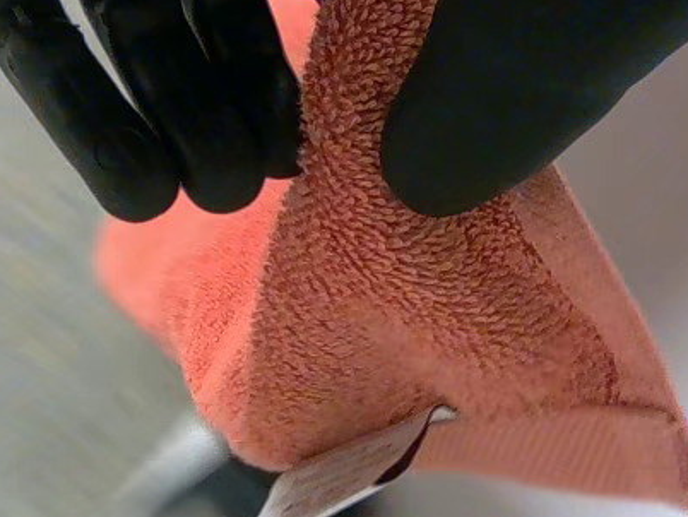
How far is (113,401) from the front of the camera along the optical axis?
568 mm

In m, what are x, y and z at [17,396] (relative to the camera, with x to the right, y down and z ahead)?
(-0.264, 0.112, 0.531)

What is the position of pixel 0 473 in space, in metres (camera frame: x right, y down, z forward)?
(-0.277, 0.174, 0.533)

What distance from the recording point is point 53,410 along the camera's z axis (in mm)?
546

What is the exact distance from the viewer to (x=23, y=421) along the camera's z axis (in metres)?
0.536

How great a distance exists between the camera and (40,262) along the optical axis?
20.76 inches

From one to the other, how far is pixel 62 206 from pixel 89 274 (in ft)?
0.200

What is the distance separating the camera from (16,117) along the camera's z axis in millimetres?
506

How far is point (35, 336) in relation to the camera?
20.95 inches

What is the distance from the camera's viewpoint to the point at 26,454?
1.773 ft

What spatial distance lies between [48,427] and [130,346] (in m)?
0.091

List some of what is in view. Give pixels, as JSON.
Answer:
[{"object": "small white label", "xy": [332, 488]}, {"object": "terry cloth", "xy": [433, 319]}]

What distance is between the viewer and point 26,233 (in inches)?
20.47
